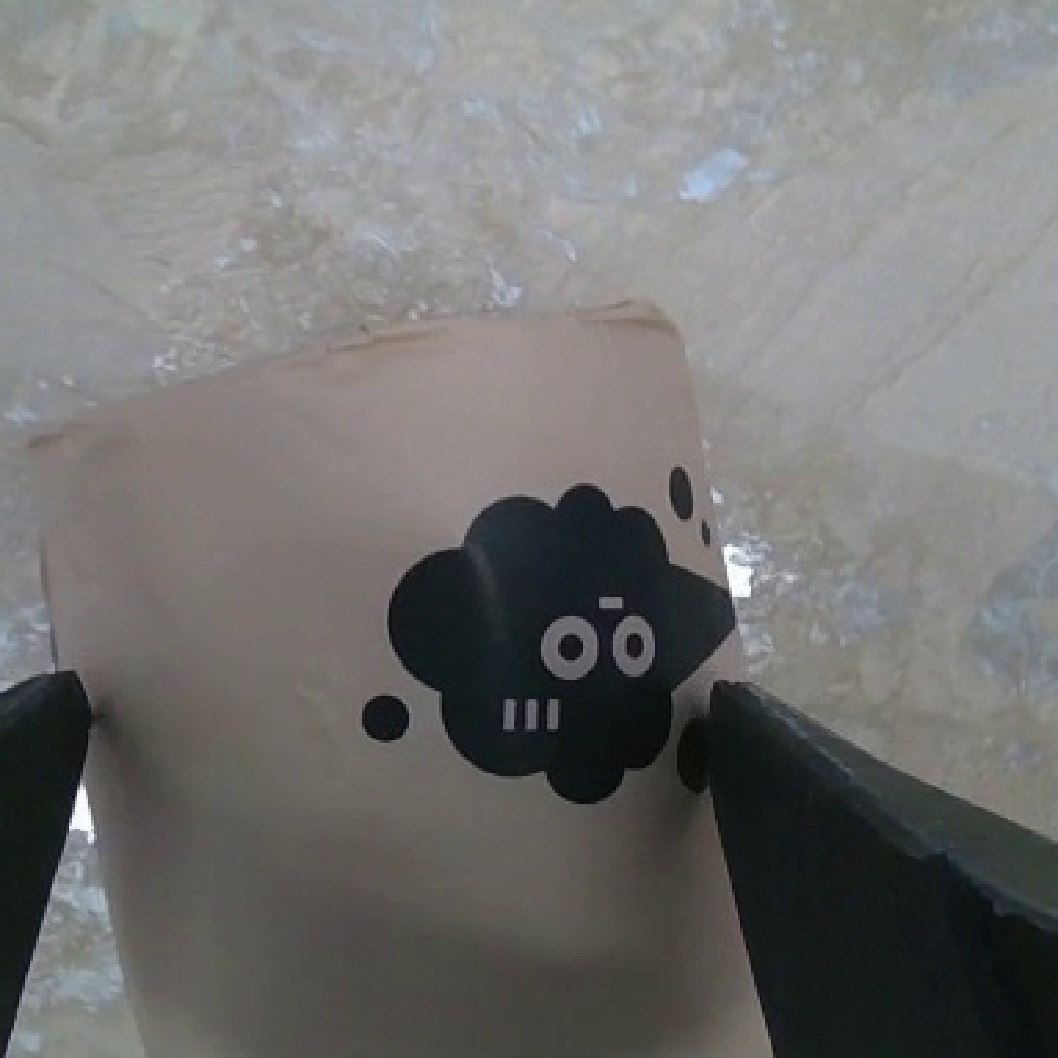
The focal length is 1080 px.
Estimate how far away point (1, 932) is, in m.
0.118
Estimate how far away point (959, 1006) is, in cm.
7.9
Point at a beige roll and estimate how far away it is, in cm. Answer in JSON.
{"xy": [393, 614], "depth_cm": 13.1}
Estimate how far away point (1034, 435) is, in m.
0.237
